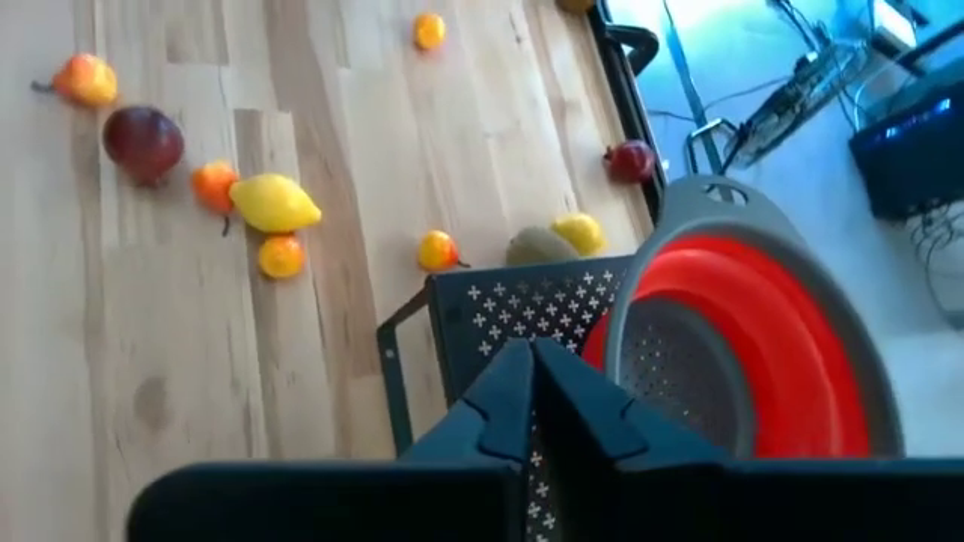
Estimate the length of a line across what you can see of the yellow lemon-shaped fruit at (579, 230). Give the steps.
True size ≈ 4.7 cm
Edges: (563, 216), (601, 249)
Size in the image = √((601 - 563)² + (249 - 216)²) = 50 px
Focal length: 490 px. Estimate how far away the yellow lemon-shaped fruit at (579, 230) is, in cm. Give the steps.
Depth = focal length · true size / size in the image = 490 · 4.7 / 50 = 46.1 cm
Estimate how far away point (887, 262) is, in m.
2.34
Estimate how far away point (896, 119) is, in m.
2.46
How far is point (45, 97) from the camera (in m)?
0.34
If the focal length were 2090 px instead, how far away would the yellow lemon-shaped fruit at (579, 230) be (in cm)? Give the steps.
Depth = focal length · true size / size in the image = 2090 · 4.7 / 50 = 196.5 cm
